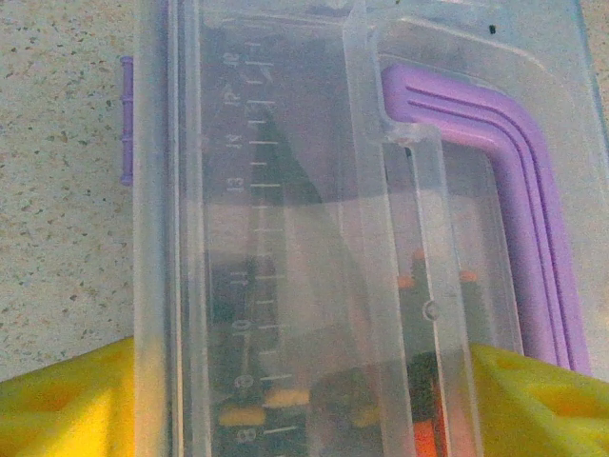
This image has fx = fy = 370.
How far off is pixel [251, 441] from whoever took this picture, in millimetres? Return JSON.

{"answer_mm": 82}

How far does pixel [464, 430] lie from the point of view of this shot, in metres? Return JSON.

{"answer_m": 0.087}

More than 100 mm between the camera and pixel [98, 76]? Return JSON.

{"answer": true}

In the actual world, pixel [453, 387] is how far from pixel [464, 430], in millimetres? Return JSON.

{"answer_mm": 10}

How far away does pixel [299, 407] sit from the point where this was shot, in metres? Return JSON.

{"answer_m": 0.088}

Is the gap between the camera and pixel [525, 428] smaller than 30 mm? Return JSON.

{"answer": false}

